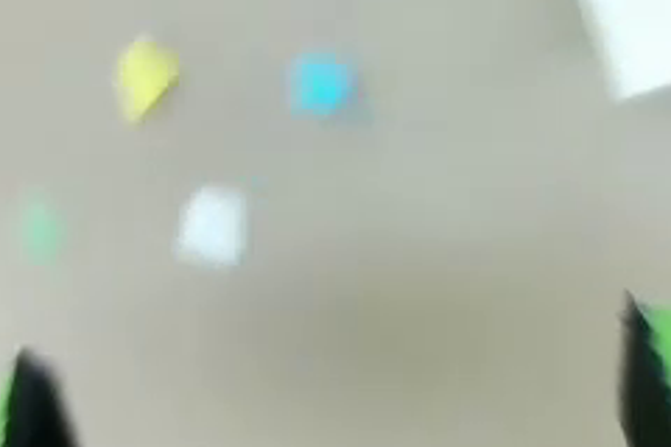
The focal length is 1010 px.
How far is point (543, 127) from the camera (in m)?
0.32
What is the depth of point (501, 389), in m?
0.33
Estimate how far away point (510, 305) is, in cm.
32.5
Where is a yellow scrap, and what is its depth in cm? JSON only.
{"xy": [143, 76], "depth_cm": 36.2}
